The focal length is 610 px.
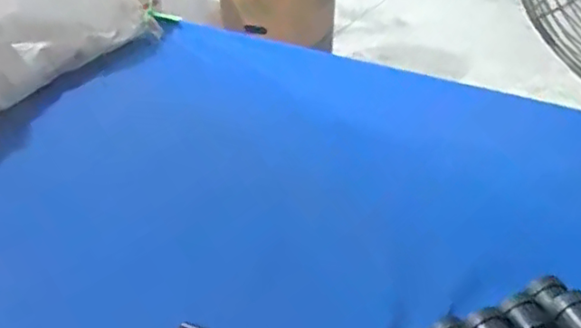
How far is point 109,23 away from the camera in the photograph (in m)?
1.194

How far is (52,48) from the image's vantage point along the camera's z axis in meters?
0.973

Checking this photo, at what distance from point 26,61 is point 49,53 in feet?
0.138

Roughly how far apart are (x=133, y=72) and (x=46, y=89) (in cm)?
15.3

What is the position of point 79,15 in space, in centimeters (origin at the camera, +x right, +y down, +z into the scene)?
(-38.9, -27.3, 110.5)

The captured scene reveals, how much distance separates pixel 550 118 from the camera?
39.19 inches

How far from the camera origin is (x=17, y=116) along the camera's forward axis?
92.4 centimetres

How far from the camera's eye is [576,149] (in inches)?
39.21

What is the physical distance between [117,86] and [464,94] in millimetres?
554

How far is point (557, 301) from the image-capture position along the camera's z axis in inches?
20.11

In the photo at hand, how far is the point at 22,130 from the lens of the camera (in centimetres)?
83.5

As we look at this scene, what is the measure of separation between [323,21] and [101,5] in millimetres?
1451

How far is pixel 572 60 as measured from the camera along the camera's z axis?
0.943m

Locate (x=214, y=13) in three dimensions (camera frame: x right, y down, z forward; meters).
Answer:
(-0.351, -0.692, 2.817)

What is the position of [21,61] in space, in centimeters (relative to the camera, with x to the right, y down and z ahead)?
(-42.4, -16.2, 93.5)

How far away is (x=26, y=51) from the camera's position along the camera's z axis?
3.040ft
